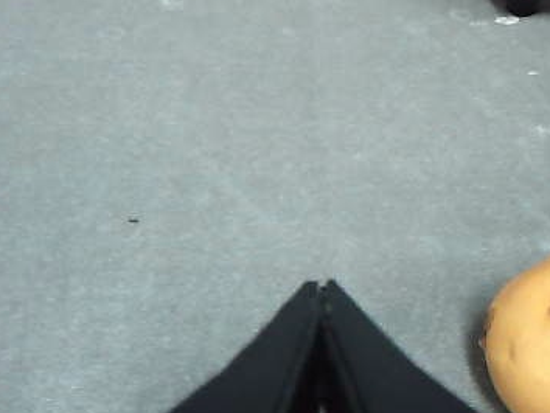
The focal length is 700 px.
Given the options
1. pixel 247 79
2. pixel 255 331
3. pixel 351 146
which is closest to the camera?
pixel 255 331

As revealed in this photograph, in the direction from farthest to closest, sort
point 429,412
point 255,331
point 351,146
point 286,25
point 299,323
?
point 286,25
point 351,146
point 255,331
point 299,323
point 429,412

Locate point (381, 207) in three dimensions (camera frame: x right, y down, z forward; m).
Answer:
(0.045, 0.000, 0.295)

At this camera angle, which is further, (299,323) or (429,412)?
(299,323)

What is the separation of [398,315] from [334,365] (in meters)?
0.155

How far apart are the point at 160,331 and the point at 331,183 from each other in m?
0.100

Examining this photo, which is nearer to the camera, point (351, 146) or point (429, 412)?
point (429, 412)

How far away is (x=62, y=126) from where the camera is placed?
0.327 metres

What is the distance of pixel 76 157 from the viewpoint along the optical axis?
1.025ft

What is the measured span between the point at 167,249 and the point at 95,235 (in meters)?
0.029

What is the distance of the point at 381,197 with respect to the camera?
29.9cm

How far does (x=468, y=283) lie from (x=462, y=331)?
0.076 feet

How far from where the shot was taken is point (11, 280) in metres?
0.263

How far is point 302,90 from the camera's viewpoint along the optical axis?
0.356 meters

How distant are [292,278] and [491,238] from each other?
3.32 inches

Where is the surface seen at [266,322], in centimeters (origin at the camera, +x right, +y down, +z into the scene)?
(-0.3, 4.1, 25.2)

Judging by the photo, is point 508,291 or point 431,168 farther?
point 431,168

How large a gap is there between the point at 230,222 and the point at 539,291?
12.7cm

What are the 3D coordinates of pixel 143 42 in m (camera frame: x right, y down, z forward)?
(-0.071, -0.089, 0.384)

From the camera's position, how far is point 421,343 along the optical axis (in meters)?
0.245

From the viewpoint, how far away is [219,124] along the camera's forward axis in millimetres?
333

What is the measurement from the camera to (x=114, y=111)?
0.338m

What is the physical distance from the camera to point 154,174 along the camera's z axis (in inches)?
12.06
